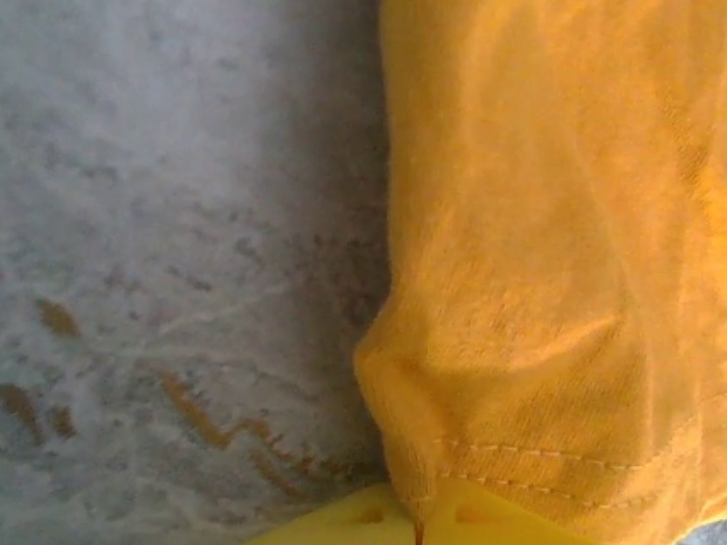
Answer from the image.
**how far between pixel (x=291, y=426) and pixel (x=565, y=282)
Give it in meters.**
0.039 m

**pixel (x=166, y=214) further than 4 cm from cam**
yes

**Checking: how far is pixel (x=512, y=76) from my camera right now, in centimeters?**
7.6 cm

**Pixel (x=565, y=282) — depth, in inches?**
3.3 in

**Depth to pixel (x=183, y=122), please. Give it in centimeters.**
6.5 cm

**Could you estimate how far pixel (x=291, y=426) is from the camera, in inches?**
3.2 in

